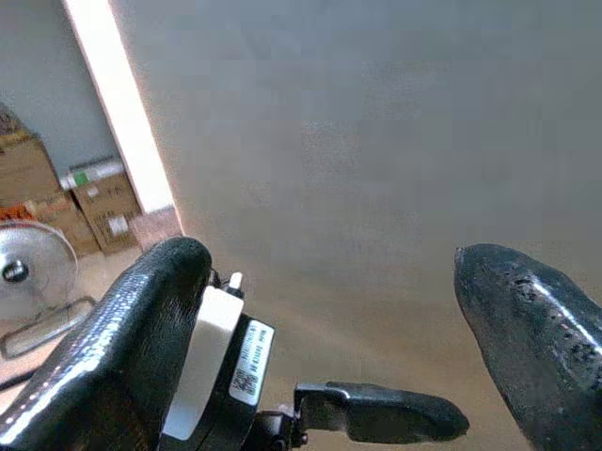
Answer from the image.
Prompt: delta depth the spot at pixel (490, 307) vs the spot at pixel (84, 385)?
A. 0.015 metres B. 0.026 metres
Response: B.

Prompt: What's the camera-distance offset of the spot at pixel (246, 356) beyond the spot at pixel (458, 292)?
A. 0.035 metres B. 0.281 metres C. 0.070 metres D. 0.140 metres
Response: A.

Prompt: Estimate how far from the lens the spot at pixel (113, 340) is.
A. 0.060 metres B. 0.038 metres
Response: A.

Prompt: Report the depth value at the spot at pixel (235, 304).
A. 0.097 metres B. 0.137 metres
Response: B.

Prompt: Find the depth of the spot at pixel (528, 281).
A. 0.071 metres B. 0.206 metres C. 0.121 metres D. 0.350 metres
Response: A.

Prompt: Q: distance between the spot at pixel (458, 292) and the spot at pixel (246, 356)?
A. 0.122 metres B. 0.076 metres
Response: B.

Prompt: distance the spot at pixel (235, 304) and the spot at pixel (84, 385)
A. 0.058 metres B. 0.116 metres C. 0.082 metres D. 0.166 metres
Response: C.

